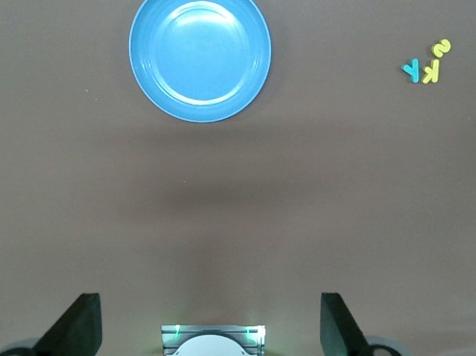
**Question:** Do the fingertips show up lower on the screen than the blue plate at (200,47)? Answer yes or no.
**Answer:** yes

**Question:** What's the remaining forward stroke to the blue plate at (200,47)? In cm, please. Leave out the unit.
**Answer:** 38.4

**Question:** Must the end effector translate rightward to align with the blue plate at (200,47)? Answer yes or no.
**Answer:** no

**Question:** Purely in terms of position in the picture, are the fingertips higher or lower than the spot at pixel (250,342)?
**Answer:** higher

